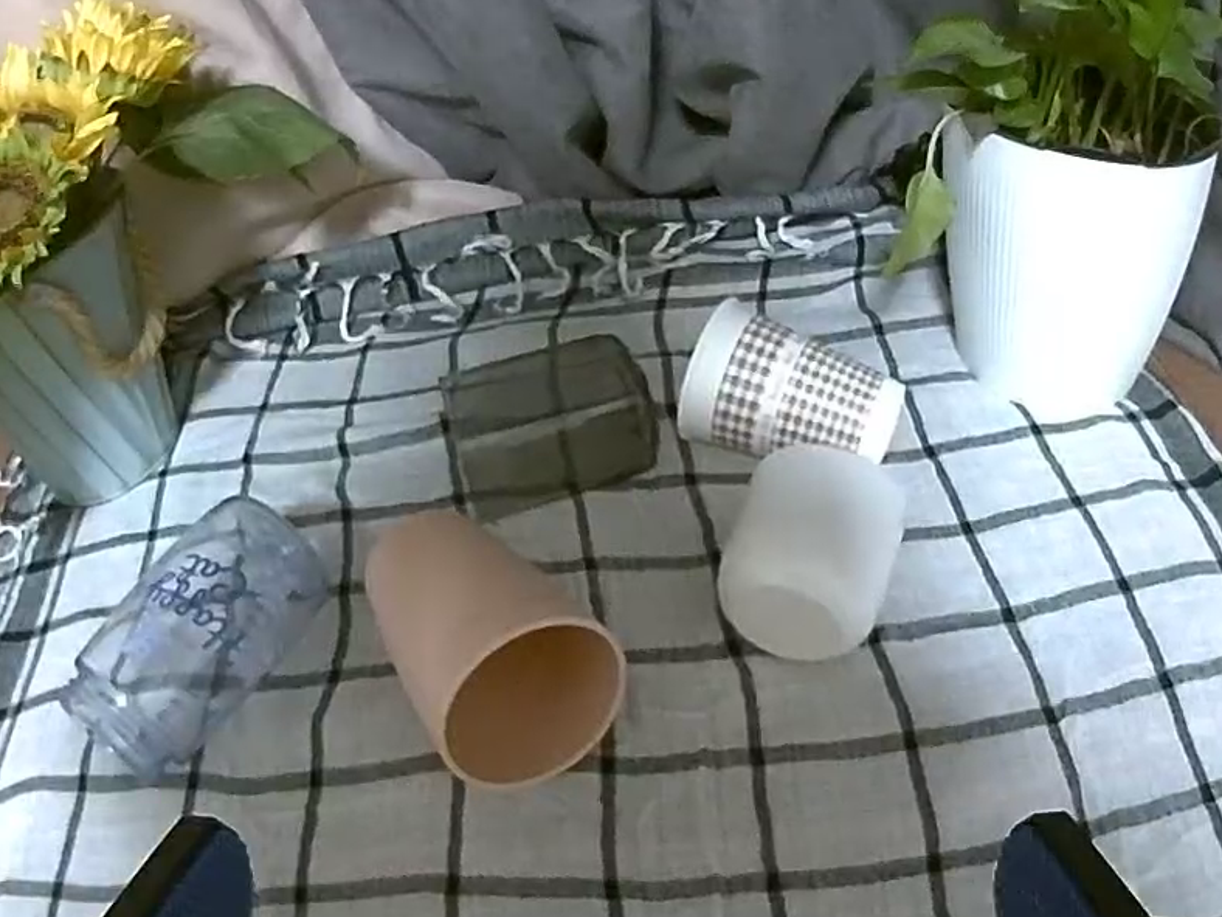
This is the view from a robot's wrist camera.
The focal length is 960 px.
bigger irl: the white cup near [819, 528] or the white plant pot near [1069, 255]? the white plant pot
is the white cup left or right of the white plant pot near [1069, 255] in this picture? left
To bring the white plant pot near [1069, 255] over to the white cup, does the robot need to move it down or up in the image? down
